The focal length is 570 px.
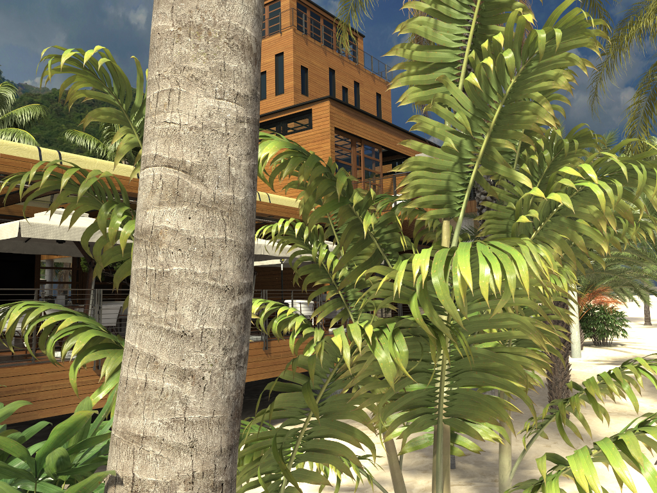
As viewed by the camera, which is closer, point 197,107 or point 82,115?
point 197,107

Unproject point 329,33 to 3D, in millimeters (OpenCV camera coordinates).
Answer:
(60, -12522, 35182)

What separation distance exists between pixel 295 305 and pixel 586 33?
1100 cm

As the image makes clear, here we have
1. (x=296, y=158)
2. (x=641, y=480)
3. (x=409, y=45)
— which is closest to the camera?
(x=296, y=158)

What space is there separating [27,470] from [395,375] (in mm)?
1551

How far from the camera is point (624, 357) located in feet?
75.8

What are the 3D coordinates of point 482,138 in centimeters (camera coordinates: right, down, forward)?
(92, -58, 339)

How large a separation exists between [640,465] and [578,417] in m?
3.25

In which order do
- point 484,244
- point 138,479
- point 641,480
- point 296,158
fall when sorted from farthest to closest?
point 641,480 → point 296,158 → point 484,244 → point 138,479

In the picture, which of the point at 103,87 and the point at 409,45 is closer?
the point at 103,87

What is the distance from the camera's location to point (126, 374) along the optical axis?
1768 millimetres

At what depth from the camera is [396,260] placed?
11.0 feet

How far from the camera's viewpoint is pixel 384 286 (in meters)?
2.56

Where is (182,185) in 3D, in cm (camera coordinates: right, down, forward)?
(-45, -15, 176)

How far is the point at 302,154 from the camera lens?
3224 mm

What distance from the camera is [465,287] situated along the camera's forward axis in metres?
1.94

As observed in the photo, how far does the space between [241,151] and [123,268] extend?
1928 millimetres

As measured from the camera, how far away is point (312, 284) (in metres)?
17.6

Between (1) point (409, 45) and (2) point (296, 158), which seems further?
(1) point (409, 45)

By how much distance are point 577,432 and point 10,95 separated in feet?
118

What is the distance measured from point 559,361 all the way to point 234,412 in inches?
445

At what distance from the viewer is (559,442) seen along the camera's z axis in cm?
1009

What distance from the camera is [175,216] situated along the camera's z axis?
1751 mm
